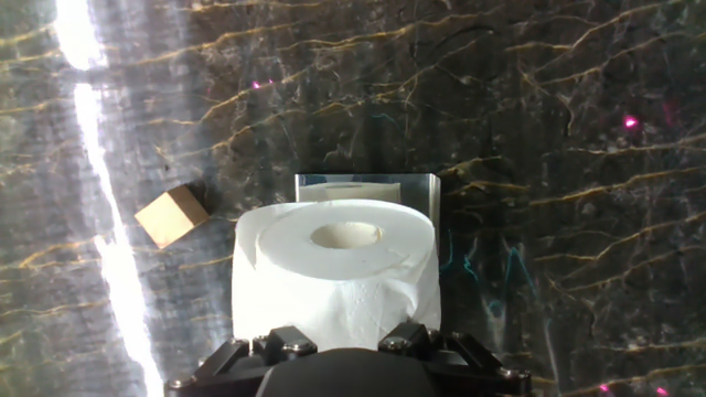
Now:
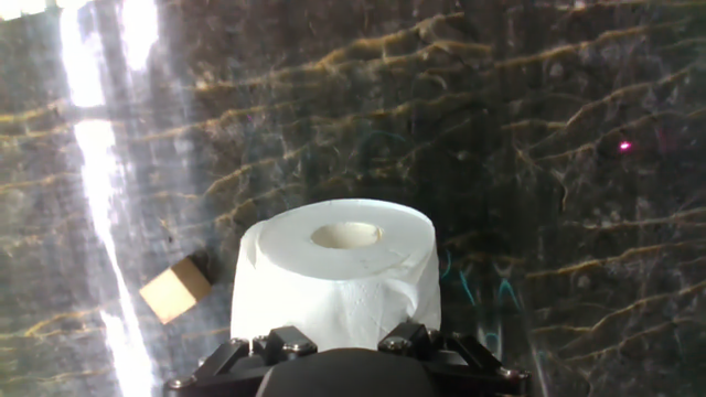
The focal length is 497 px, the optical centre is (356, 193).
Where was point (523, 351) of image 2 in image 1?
[526, 280]
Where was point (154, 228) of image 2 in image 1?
[150, 156]
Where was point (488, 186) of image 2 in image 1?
[492, 111]
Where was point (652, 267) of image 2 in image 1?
[658, 194]
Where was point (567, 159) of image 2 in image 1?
[573, 82]
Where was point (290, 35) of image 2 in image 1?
out of view
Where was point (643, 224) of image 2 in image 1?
[650, 149]
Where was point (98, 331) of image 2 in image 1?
[94, 262]
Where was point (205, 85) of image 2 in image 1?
[201, 6]
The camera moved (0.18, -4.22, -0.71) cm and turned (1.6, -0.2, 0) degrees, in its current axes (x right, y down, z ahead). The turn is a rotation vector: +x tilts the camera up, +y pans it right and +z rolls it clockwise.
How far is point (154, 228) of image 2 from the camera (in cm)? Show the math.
Same point in image 1: (150, 156)
Lens distortion: small
With the camera's turn undone = (150, 156) rotated by (-1.6, 0.2, 0) degrees = (152, 170)
Shift in y = 170 − 228 = -58 px
Pixels from centre = 170 − 193 = -23 px
Depth = (focal length × move down − pixels from centre × move ahead) ÷ shift = (497 × (-4.22) − (-23) × (-0.71)) ÷ (-58) = (-2097.34 − 16.33) ÷ (-58) = -2113.67 ÷ (-58) = 36.4 cm
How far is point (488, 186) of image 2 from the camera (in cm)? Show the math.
Same point in image 1: (492, 111)
Lens distortion: small
With the camera's turn undone = (492, 111) rotated by (-1.6, 0.2, 0) degrees = (493, 125)
Shift in y = 125 − 186 = -61 px
Pixels from centre = 125 − 193 = -68 px
Depth = (focal length × move down − pixels from centre × move ahead) ÷ shift = (497 × (-4.22) − (-68) × (-0.71)) ÷ (-61) = (-2097.34 − 48.28) ÷ (-61) = -2145.62 ÷ (-61) = 35.2 cm
